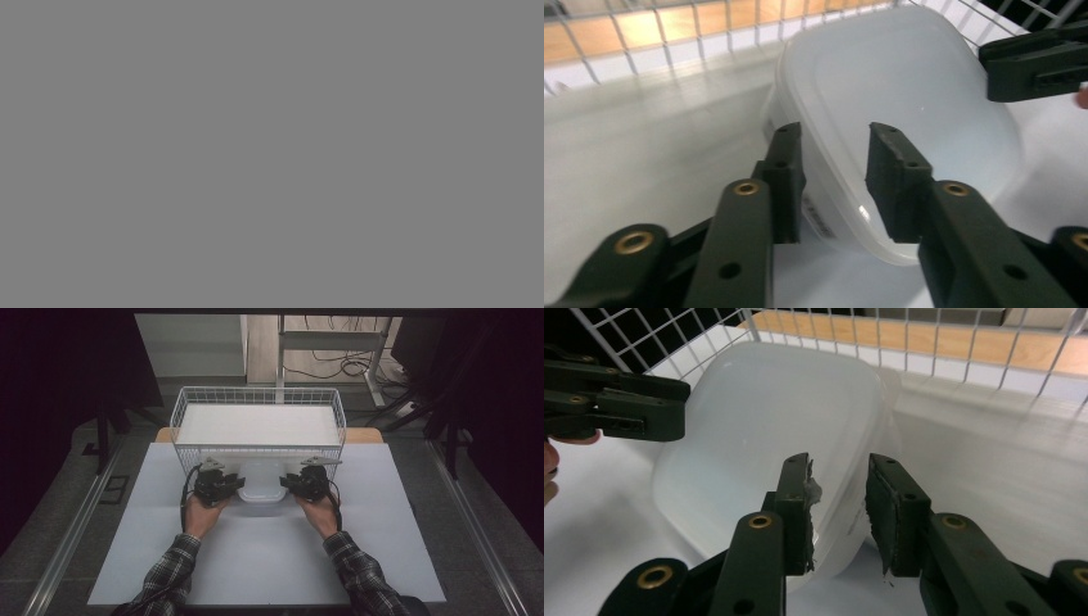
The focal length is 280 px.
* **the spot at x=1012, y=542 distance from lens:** 14.1 centimetres
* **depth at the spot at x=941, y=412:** 20.9 centimetres
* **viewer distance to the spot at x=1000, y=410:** 19.7 centimetres
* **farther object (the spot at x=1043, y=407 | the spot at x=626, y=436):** the spot at x=1043, y=407
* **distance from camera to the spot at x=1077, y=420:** 17.7 centimetres
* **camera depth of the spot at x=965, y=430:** 19.3 centimetres
